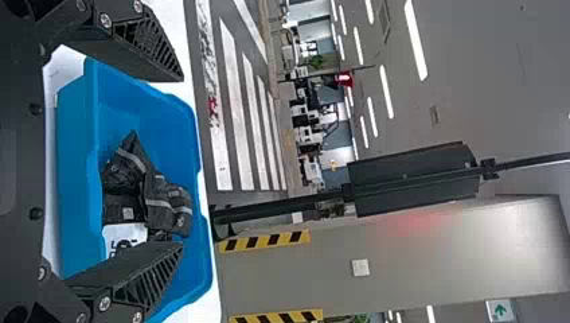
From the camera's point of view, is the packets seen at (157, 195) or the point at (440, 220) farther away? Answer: The point at (440, 220).
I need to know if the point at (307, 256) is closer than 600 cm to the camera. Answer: Yes.
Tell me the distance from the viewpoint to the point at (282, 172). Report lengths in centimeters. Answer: 669.1 cm.
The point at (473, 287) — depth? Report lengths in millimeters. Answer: 2204 mm.
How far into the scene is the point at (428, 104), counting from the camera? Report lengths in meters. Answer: 4.472 m.
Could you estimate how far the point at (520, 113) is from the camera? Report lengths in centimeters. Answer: 247.6 cm.
